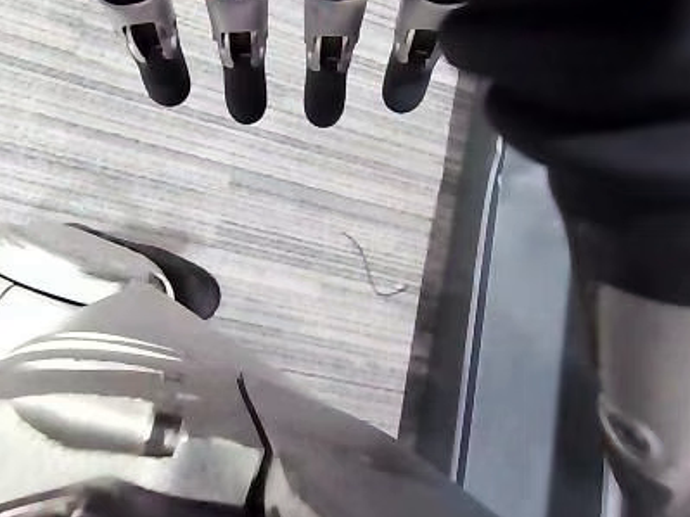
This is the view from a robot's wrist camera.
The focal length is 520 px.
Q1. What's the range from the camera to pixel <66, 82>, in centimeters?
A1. 55.1 cm.

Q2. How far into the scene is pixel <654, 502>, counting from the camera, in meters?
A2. 0.095 m.

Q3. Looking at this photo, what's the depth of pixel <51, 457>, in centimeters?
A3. 7.0 cm.

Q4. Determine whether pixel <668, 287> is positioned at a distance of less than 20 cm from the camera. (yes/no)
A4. Yes.

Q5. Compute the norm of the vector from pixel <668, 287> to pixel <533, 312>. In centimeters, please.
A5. 49.5 cm.

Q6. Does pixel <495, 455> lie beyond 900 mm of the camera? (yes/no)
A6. No.

